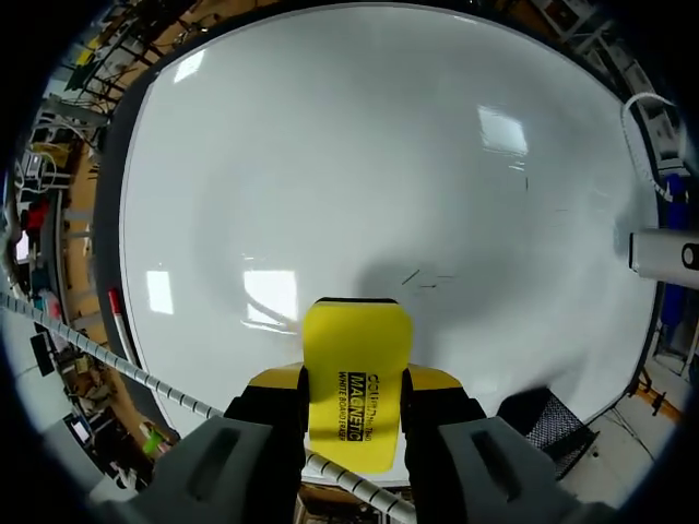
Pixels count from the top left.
Q1. The eraser located at 357,377 or the point at 486,307, which one's closer?
A. the point at 486,307 B. the eraser located at 357,377
A1. B.

Q2. Distance of the eraser located at 357,377 relative to the point at 411,133?
A. 0.647 meters B. 0.324 meters C. 0.162 meters D. 1.293 meters
A2. C.

Q3. Let me know the depth of the point at 307,154.
A. 0.651 meters B. 0.250 meters C. 0.403 meters D. 0.155 meters
A3. D.

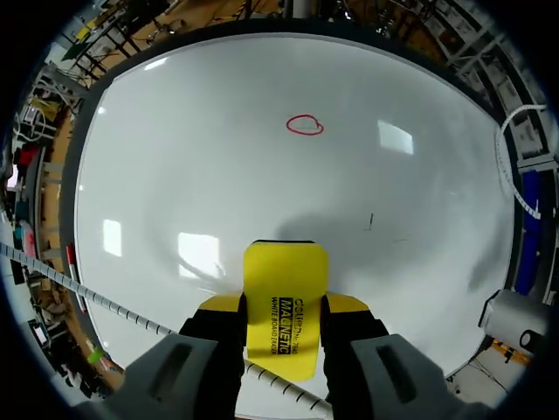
Q4. The faint small dark stroke located at 369,227 or the eraser located at 284,302, which one's closer?
A. the faint small dark stroke B. the eraser
A4. B.

Q5. Distance of the eraser located at 284,302 relative to the faint small dark stroke located at 369,227?
A. 0.344 meters B. 0.107 meters C. 0.192 meters
A5. B.

Q6. Let me know the depth of the point at 173,266.
A. 0.335 meters B. 0.157 meters
A6. B.

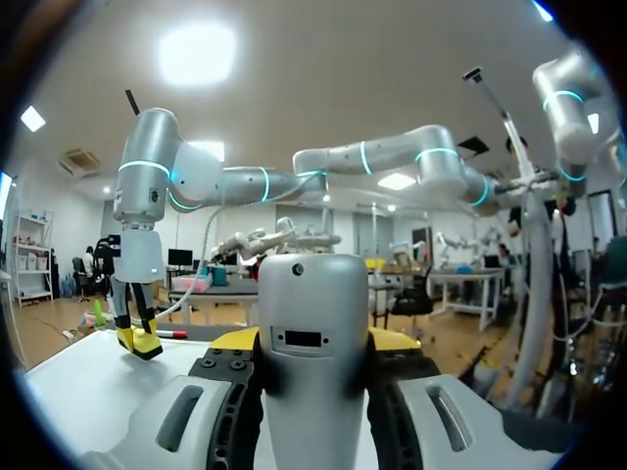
Q7. The point at 263,72 or the grey probe located at 313,295, which one's closer?
A. the point at 263,72 B. the grey probe located at 313,295
A7. B.

Q8. Distance of the point at 168,172 relative to the grey probe located at 313,295?
A. 0.338 meters B. 0.693 meters
A8. A.

Q9. Let me know the depth of the point at 410,249.
A. 2.388 meters B. 22.207 meters C. 5.022 meters D. 10.560 meters
A9. C.

